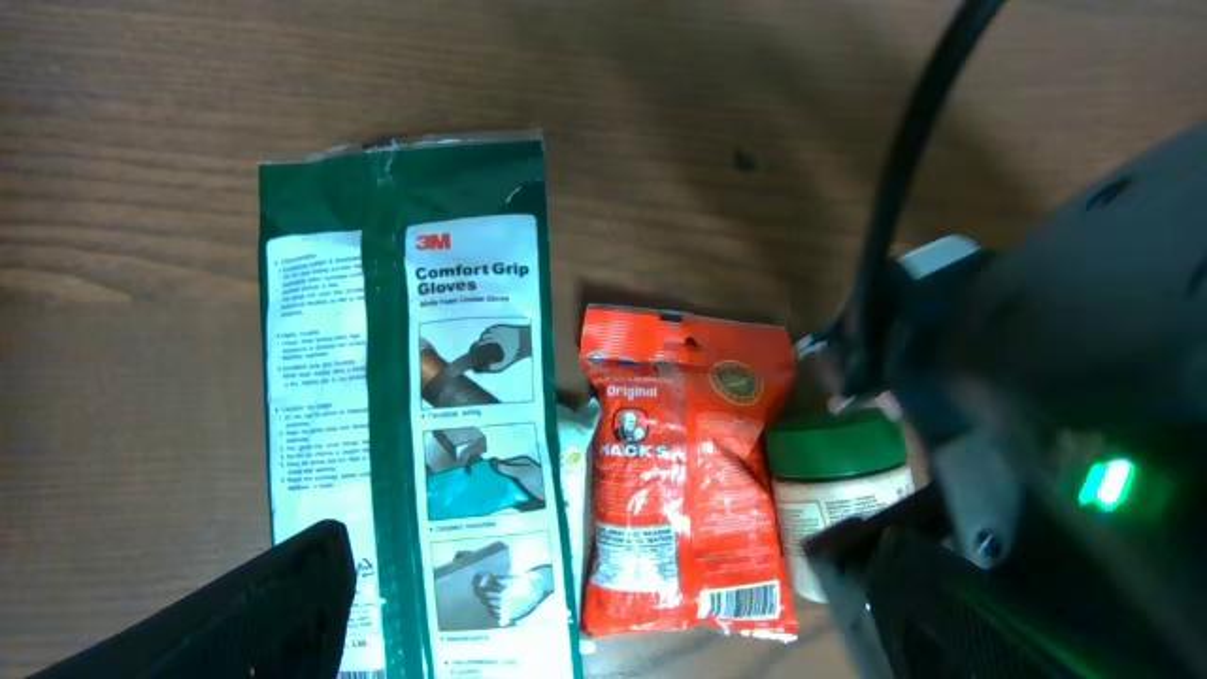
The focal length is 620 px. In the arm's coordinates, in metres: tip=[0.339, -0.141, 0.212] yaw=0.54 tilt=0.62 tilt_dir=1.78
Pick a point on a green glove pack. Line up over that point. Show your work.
Green glove pack: at (404, 227)
Where the gripper would land: (514, 465)
Gap right in the picture: about -0.052 m
Gap up in the picture: about 0.107 m
Picture right, in the arm's axes = (cos(yaw), sin(yaw)) = (cos(0.54), sin(0.54)) = (0.858, 0.514)
Picture up, in the arm's axes = (-sin(yaw), cos(yaw)) = (-0.514, 0.858)
Move = gap right * picture right + gap up * picture up = -0.052 * (0.858, 0.514) + 0.107 * (-0.514, 0.858) = (-0.100, 0.065) m
Goal = tip + move = (0.339, -0.141) + (-0.100, 0.065) = (0.239, -0.076) m
Distance to move = sqrt((-0.100)^2 + 0.065^2) = 0.119 m
Lined up to begin with (within 0.02 m)? 0.119 >= 0.02, so no
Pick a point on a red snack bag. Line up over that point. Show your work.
Red snack bag: at (689, 374)
Where the gripper would land: (514, 465)
Gap right in the picture: about 0.085 m
Gap up in the picture: about 0.042 m
Picture right, in the arm's axes = (cos(yaw), sin(yaw)) = (cos(0.54), sin(0.54)) = (0.858, 0.514)
Picture up, in the arm's axes = (-sin(yaw), cos(yaw)) = (-0.514, 0.858)
Move = gap right * picture right + gap up * picture up = 0.085 * (0.858, 0.514) + 0.042 * (-0.514, 0.858) = (0.051, 0.080) m
Goal = tip + move = (0.339, -0.141) + (0.051, 0.080) = (0.390, -0.061) m
Distance to move = sqrt(0.051^2 + 0.080^2) = 0.095 m
Lined up to begin with (within 0.02 m)? 0.095 >= 0.02, so no
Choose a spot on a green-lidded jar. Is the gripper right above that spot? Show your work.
Green-lidded jar: at (836, 453)
Where the gripper would land: (514, 465)
Gap right in the picture: about 0.145 m
Gap up in the picture: about 0.005 m
Picture right, in the arm's axes = (cos(yaw), sin(yaw)) = (cos(0.54), sin(0.54)) = (0.858, 0.514)
Picture up, in the arm's axes = (-sin(yaw), cos(yaw)) = (-0.514, 0.858)
Move = gap right * picture right + gap up * picture up = 0.145 * (0.858, 0.514) + 0.005 * (-0.514, 0.858) = (0.122, 0.079) m
Goal = tip + move = (0.339, -0.141) + (0.122, 0.079) = (0.461, -0.062) m
Distance to move = sqrt(0.122^2 + 0.079^2) = 0.145 m
Lined up (within 0.02 m)? 0.145 >= 0.02, so no
